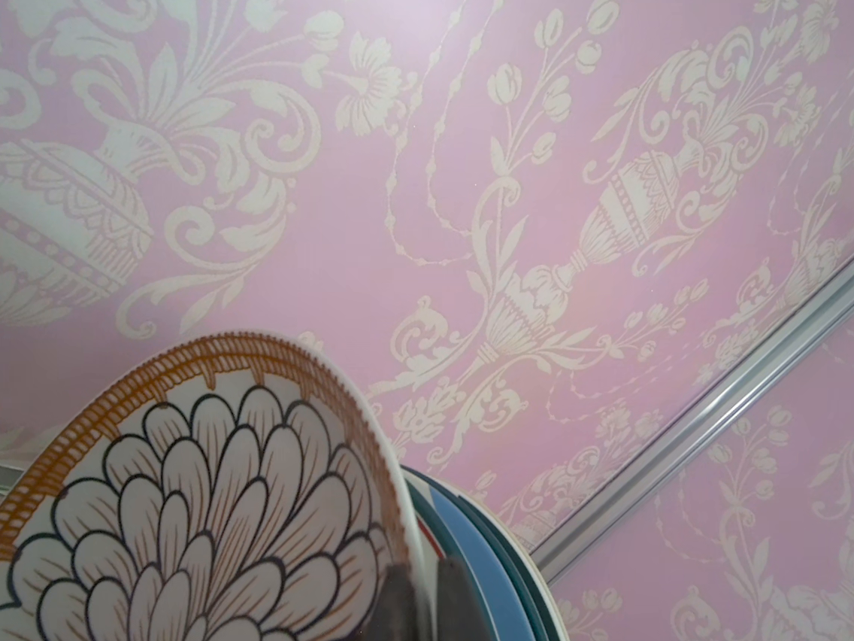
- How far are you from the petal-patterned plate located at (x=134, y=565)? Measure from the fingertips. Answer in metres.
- 0.130 metres.
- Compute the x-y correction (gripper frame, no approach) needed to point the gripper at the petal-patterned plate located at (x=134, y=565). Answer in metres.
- Left by 0.097 metres, down by 0.067 metres.
